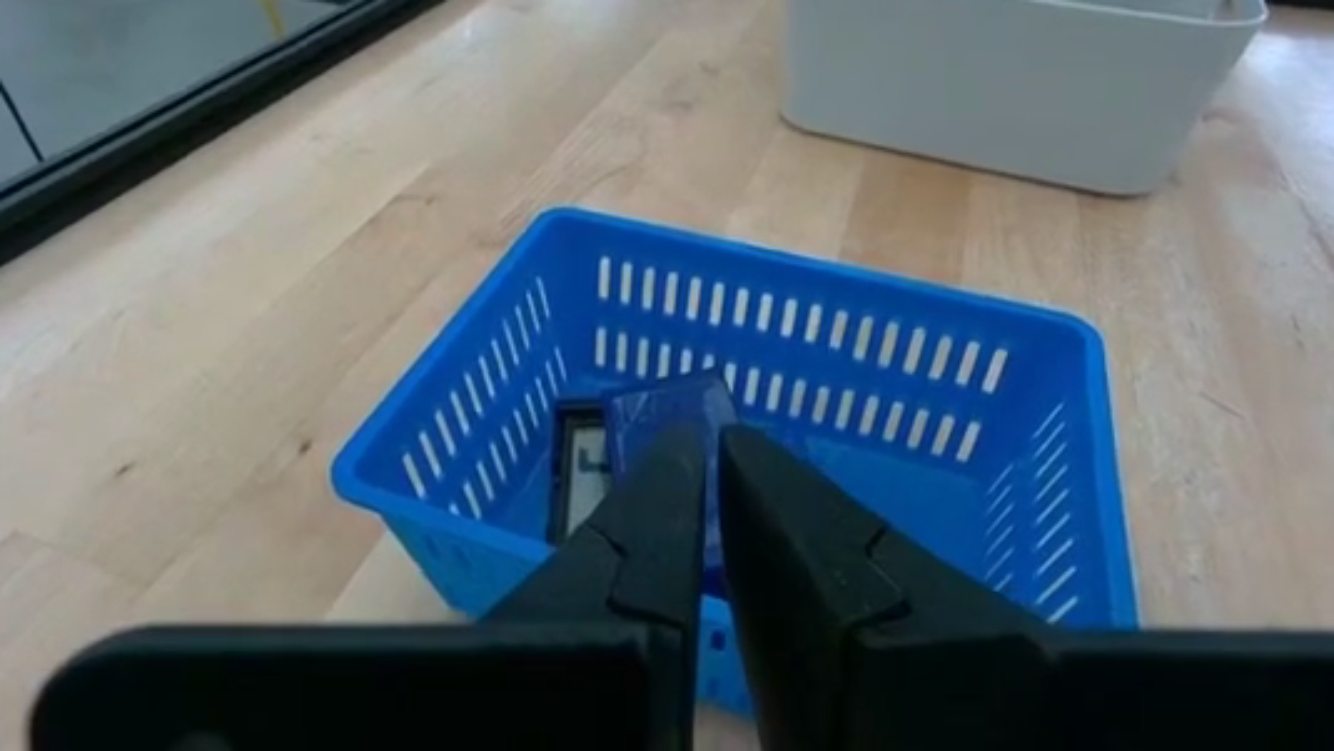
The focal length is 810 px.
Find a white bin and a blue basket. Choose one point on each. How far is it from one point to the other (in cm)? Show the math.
White bin: at (1038, 76), depth: about 34.0 cm
Blue basket: at (928, 385), depth: about 23.2 cm
Difference in the image plane: about 14.9 cm
Depth difference = 34.0 - 23.2 = 10.8 cm
Distance = sqrt(difference in the image plane^2 + depth difference^2) = sqrt(14.9^2 + 10.8^2) = 18.4 cm
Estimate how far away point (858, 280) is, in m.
0.224
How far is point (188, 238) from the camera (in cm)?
34.0
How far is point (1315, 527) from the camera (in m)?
0.232
